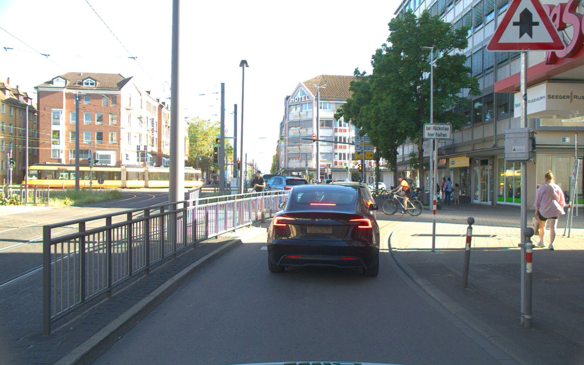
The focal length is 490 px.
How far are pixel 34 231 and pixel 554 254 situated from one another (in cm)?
1219

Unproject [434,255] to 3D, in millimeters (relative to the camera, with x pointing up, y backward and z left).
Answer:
(-1461, -9930, -2787)

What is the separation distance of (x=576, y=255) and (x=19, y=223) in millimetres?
15004

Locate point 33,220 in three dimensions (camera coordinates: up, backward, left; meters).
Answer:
(-1.28, -16.15, 8.67)

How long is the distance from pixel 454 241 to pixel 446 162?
2829cm

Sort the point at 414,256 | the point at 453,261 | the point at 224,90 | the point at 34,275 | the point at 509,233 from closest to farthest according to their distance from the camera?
1. the point at 34,275
2. the point at 453,261
3. the point at 414,256
4. the point at 509,233
5. the point at 224,90

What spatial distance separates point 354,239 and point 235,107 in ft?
93.1

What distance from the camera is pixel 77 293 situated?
5127 mm

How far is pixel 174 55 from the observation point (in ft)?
35.8

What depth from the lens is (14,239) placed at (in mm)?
11052

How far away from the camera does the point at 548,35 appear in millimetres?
5165

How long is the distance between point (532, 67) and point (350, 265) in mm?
5268

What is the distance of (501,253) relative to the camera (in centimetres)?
1018

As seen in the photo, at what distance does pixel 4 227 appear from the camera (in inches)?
545

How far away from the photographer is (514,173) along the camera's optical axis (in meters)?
28.2

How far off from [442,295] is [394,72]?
2382 cm

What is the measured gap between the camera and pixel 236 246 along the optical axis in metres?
11.0

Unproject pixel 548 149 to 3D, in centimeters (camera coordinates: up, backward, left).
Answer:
(153, -2625, -1347)

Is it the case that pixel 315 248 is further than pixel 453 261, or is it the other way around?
pixel 453 261

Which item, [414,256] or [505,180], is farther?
[505,180]

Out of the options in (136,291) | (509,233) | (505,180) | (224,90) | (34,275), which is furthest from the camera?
(505,180)

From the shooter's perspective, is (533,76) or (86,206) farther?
(86,206)

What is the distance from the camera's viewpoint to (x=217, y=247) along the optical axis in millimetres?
9986
